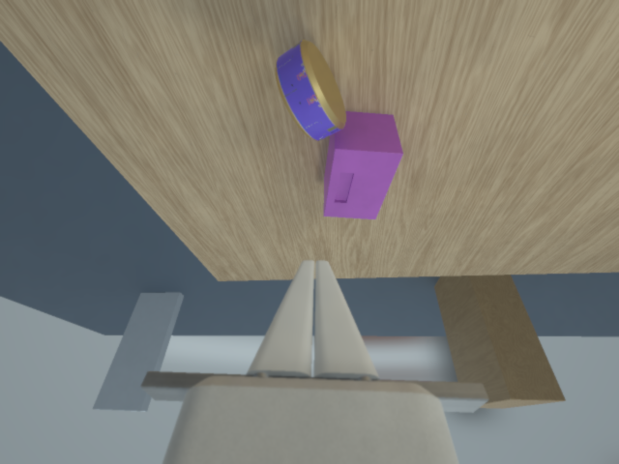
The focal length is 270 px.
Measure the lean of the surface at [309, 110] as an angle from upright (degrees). 81
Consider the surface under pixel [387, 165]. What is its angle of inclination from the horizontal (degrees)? 0
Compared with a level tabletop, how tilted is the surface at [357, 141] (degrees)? 90
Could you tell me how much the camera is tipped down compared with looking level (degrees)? 35
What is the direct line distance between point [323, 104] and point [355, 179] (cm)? 10
